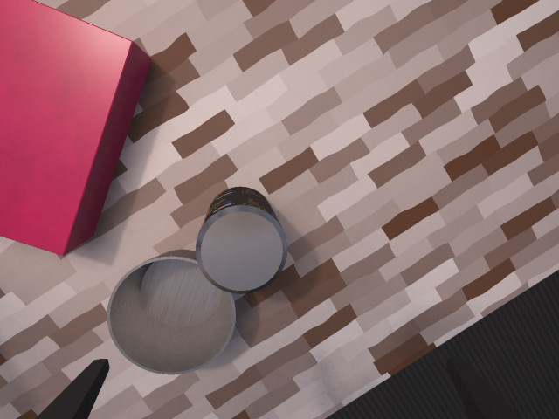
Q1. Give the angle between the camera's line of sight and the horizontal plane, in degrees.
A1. 78 deg.

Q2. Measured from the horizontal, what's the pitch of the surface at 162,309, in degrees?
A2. 0 deg.

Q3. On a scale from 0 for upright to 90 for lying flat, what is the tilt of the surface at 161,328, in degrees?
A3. 12 deg.

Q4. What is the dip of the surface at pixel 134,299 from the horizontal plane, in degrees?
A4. 79 deg.

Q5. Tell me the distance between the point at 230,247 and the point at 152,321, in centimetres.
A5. 17 cm.

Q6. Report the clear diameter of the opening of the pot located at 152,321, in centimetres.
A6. 10 cm.

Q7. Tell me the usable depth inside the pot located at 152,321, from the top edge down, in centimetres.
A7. 6 cm.

